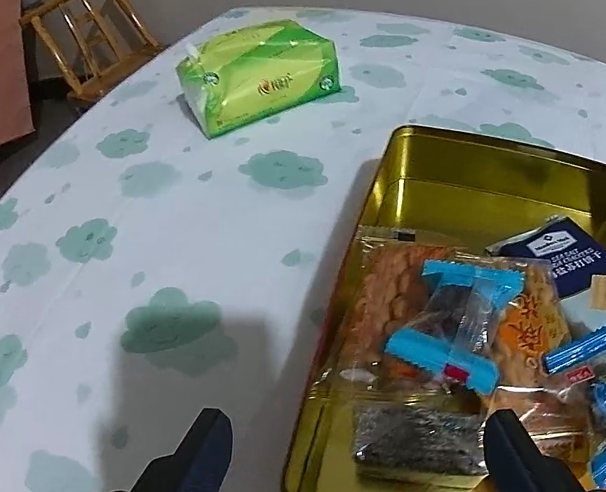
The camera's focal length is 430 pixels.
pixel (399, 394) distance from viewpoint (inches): 6
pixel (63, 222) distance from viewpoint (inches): 13
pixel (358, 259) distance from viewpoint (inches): 8
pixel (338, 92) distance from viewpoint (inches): 16
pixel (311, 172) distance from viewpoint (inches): 13
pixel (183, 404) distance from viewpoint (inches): 9
